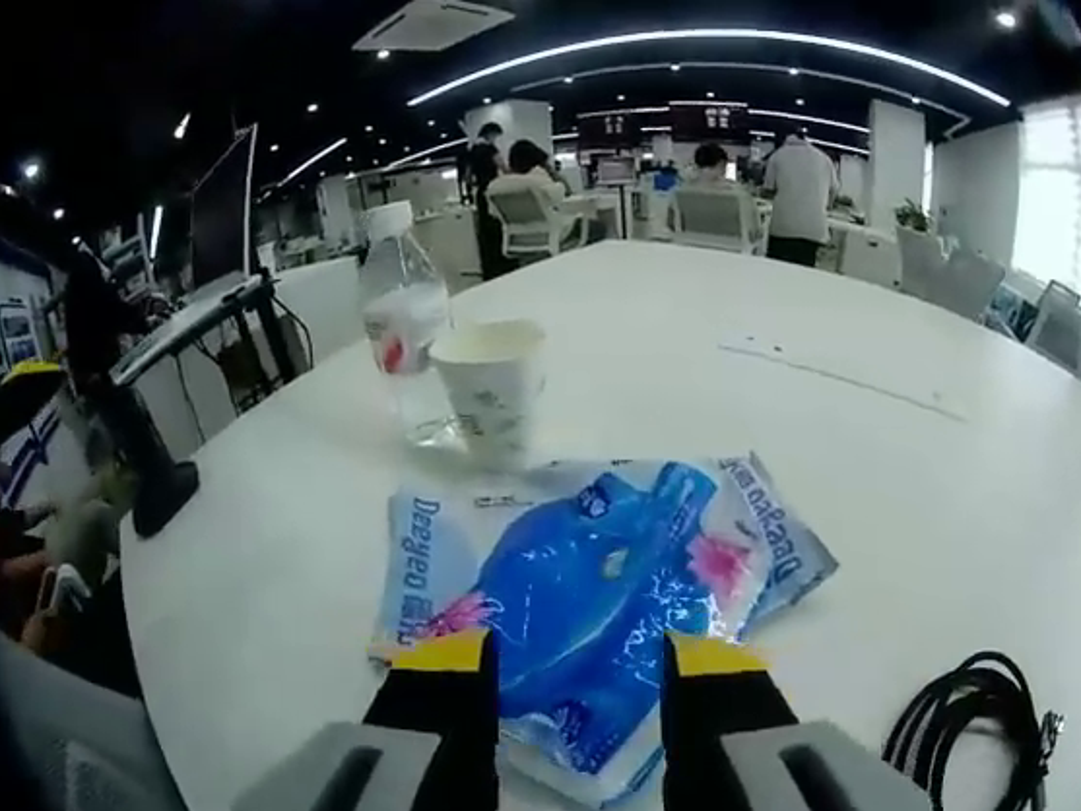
The range from the camera to the cup near (486, 363) is 21.5 centimetres.
The real-world width of the cup near (486, 363) is close to 5.3 centimetres.
From where the picture was taken, the wipes pack near (585, 561) is about 16.7 centimetres away.
The length of the cup near (486, 363) is about 9.2 centimetres.
The Euclidean distance from the cup near (486, 363) to the wipes pack near (585, 561) measures 11.8 centimetres.
